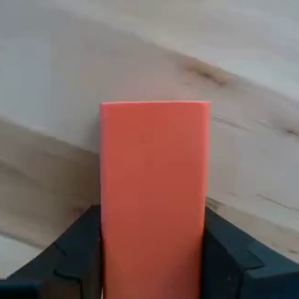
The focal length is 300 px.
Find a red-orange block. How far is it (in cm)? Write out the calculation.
Location: (155, 203)
Edge pixels: (101, 206), (204, 206)
Apparent size = 204 - 101 = 103 px
Actual size ~ 2.7 cm
Depth = focal length * actual size / apparent size = 300 * 2.7 / 103 = 7.9 cm
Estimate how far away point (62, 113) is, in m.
0.108
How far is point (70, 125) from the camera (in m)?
0.109
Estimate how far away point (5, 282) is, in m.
0.037
